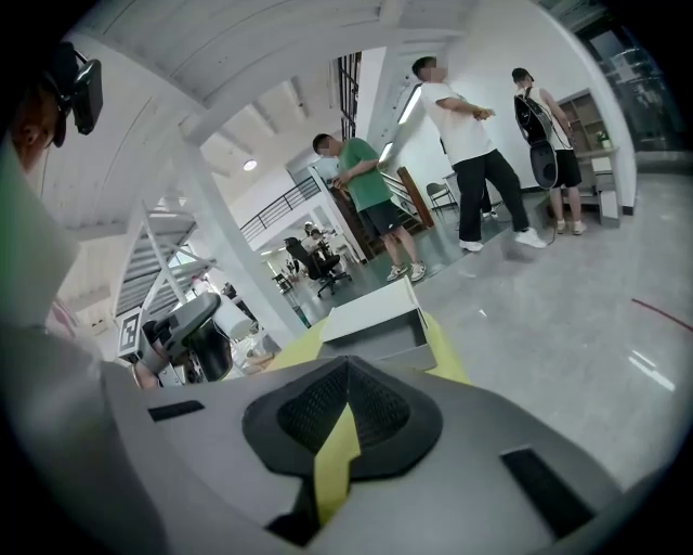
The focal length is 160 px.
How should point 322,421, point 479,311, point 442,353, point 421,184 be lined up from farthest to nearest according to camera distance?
point 421,184 → point 479,311 → point 442,353 → point 322,421

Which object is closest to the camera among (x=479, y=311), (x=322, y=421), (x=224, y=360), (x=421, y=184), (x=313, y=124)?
(x=322, y=421)

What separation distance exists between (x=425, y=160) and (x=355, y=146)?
11.459ft

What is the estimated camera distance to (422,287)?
53.61 inches

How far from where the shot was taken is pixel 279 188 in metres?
6.39

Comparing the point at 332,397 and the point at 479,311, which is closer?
the point at 332,397

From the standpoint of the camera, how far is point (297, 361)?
1.622ft

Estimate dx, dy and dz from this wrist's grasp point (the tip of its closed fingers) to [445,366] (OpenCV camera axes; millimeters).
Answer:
(172, 101, 125)

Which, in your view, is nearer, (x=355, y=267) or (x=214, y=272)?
(x=355, y=267)

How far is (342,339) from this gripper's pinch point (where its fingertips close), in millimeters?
292

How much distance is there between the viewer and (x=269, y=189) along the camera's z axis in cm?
631.3

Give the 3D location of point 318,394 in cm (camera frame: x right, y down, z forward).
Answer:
(-1.6, 6.7, 8.0)

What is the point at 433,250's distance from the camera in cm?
184.8

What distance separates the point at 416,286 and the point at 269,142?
27.170 ft

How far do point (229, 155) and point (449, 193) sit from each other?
756.7 cm

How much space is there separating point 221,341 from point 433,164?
468.7cm

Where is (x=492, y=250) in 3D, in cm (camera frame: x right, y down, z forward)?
(136.6, -22.8, 124.7)

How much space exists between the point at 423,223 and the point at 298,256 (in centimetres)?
243.5

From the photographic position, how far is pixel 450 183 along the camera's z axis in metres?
2.61

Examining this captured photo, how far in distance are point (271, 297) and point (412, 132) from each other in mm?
4707

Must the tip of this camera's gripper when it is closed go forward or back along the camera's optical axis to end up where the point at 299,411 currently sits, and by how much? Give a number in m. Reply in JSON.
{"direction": "back", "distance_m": 0.038}

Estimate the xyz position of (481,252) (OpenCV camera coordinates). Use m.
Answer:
(1.276, -0.220, 1.304)

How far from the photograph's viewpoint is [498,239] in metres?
1.26

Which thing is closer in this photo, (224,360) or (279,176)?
(224,360)

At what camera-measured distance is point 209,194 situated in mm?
1094

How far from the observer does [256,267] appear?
133.9 cm

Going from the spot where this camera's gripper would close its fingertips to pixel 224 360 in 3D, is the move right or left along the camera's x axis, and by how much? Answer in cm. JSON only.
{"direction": "left", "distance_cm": 18.1}
